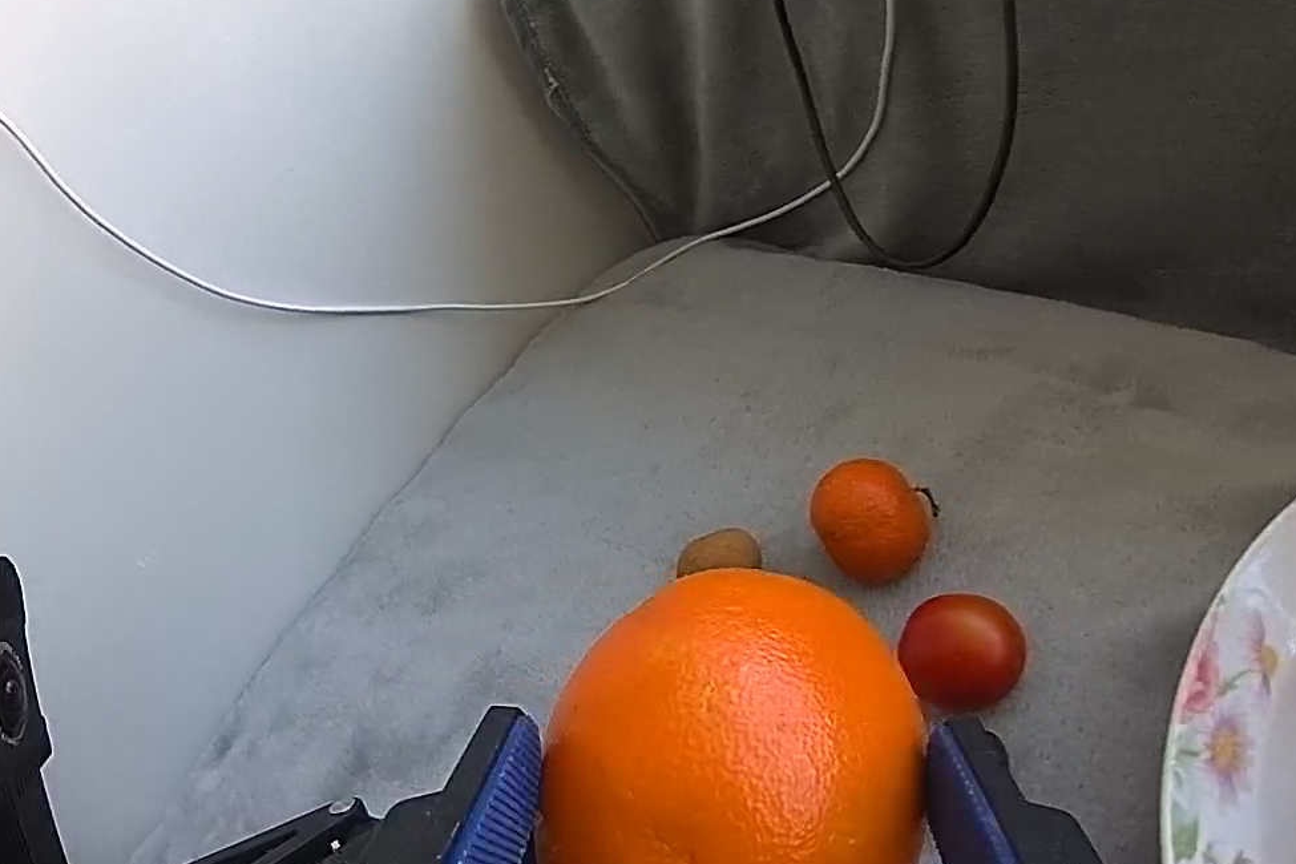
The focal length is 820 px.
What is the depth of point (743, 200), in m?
0.385
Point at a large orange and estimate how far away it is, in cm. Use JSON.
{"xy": [737, 741], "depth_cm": 10.6}
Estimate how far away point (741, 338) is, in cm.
34.8
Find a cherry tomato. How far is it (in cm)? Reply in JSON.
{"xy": [959, 650], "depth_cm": 19.8}
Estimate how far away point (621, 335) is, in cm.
38.9
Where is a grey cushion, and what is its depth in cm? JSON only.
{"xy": [782, 363], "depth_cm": 32.5}
